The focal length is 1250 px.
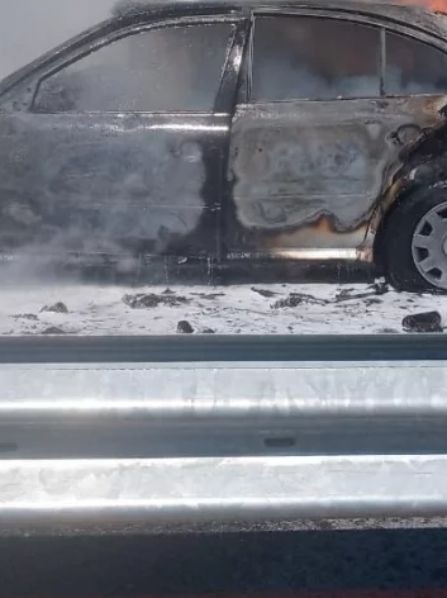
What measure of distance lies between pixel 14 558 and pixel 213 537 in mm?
560

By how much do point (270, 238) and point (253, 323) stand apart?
1.42 ft

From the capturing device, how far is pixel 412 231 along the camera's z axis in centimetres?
561

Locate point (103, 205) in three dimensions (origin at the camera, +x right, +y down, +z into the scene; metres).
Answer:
(-0.53, -0.42, 5.65)

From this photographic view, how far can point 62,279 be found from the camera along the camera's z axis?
5.81 m

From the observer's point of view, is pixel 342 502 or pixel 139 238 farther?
pixel 139 238

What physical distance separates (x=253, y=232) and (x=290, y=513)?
10.3 feet

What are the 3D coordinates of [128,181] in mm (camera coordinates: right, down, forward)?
(-420, -523, 5616)

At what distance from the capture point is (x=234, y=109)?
560cm

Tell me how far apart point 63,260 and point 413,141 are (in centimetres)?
167

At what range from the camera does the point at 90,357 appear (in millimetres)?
2920

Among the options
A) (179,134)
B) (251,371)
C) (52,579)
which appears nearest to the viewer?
(251,371)

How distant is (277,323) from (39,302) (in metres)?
1.15

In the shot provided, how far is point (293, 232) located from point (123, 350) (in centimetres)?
278

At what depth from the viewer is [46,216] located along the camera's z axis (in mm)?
5686

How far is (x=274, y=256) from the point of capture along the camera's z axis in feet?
18.6

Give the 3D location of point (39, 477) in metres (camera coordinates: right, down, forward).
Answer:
(-0.37, 0.36, 2.60)

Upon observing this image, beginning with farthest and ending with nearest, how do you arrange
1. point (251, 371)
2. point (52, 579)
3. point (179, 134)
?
point (179, 134)
point (52, 579)
point (251, 371)

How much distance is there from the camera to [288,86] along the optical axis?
18.6ft

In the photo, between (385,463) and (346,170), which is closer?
(385,463)

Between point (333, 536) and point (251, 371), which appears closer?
point (251, 371)

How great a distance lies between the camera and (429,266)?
5.67 m

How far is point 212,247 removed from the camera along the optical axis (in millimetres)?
5657
